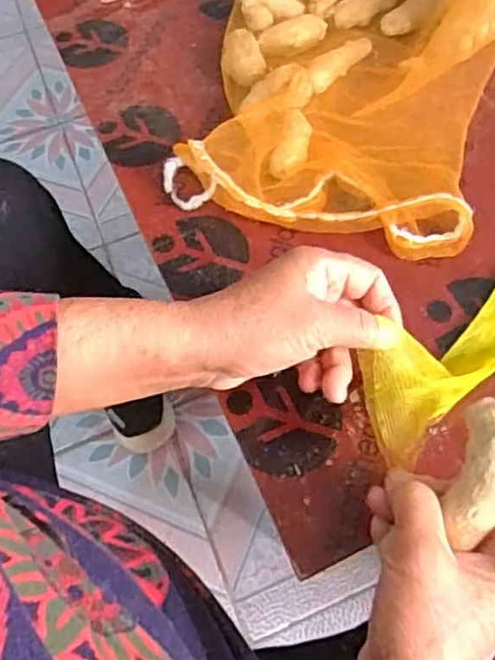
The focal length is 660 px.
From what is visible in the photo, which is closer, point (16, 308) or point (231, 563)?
point (16, 308)

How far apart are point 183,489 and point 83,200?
1.697 feet

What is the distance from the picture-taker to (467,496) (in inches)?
12.85

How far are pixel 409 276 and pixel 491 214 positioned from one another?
0.276 ft

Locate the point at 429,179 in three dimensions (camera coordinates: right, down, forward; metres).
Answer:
(0.136, -0.113, 0.480)

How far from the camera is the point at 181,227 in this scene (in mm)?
484

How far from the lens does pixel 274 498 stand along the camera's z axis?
1.287ft

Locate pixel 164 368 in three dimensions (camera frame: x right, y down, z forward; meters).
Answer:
(-0.043, 0.019, 0.342)

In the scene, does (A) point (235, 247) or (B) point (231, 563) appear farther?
(B) point (231, 563)

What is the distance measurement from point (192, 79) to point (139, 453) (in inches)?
20.15

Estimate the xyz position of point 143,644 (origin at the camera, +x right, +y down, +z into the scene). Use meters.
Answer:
(-0.037, 0.111, 0.251)

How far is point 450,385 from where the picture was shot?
0.37 m

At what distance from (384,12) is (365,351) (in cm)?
37.7

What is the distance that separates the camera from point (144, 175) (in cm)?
50.5

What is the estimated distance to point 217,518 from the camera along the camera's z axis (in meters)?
0.86

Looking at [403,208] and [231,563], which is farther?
[231,563]

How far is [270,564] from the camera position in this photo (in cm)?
82.9

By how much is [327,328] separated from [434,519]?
0.337 ft

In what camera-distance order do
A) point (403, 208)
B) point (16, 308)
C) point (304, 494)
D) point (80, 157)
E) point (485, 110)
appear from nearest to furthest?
point (16, 308), point (304, 494), point (403, 208), point (485, 110), point (80, 157)

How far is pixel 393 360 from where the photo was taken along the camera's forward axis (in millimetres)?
365

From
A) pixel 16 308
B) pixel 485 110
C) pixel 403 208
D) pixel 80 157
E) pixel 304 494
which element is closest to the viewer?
pixel 16 308

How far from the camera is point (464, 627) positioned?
30.1 cm

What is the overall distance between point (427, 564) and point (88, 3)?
579mm
